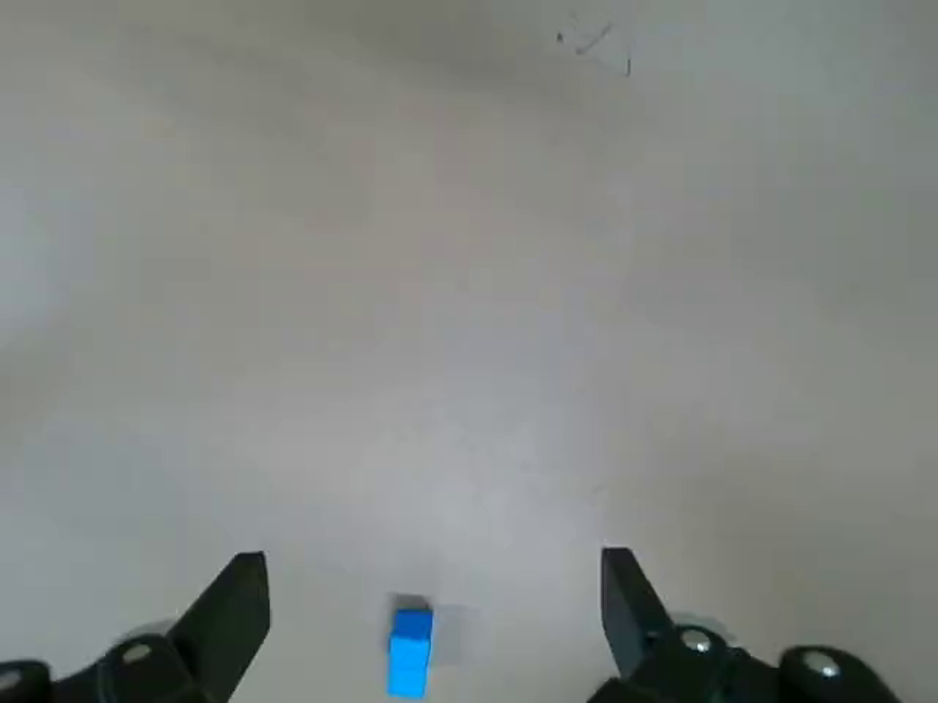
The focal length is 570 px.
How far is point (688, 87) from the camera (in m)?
0.218
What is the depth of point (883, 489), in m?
0.277
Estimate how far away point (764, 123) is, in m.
0.222
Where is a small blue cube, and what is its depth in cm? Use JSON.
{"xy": [408, 662], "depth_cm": 28.8}
